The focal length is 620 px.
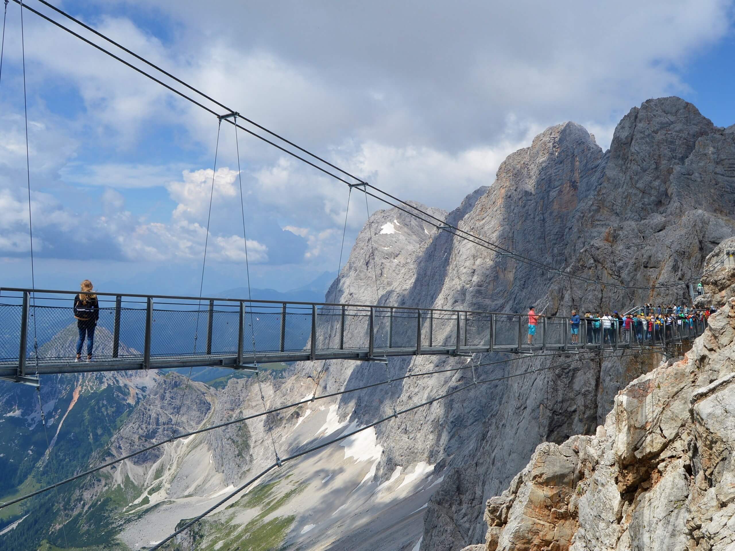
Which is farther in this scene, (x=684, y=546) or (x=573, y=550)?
(x=573, y=550)

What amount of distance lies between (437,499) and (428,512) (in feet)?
4.64

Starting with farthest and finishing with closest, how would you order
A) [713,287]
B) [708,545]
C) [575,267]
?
[575,267] → [713,287] → [708,545]

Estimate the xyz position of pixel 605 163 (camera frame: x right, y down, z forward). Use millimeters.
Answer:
(27010, -12698, 70062)

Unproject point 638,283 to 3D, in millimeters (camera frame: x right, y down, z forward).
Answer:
(15316, 478, 34812)

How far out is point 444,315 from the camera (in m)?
73.2

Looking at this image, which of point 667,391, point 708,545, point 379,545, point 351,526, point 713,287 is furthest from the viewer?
point 351,526

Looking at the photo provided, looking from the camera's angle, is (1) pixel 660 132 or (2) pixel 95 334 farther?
(1) pixel 660 132

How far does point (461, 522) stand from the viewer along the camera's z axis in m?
44.9

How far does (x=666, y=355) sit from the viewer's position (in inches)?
948

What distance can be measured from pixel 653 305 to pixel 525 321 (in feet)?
35.7

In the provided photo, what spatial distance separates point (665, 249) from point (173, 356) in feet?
99.5

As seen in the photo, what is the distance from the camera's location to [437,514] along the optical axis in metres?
47.1

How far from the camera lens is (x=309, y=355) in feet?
43.1

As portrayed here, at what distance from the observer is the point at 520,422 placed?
3928 cm

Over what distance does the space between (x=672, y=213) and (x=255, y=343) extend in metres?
34.9

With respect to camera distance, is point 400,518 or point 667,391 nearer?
point 667,391

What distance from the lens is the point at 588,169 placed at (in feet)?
246

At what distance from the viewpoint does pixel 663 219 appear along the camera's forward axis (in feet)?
127

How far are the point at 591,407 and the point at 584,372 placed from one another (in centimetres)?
192

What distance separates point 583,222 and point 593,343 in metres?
33.0

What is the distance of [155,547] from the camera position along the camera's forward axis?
9.02 metres

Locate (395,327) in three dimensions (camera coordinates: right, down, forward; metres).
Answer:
(0.72, 1.37, 16.09)
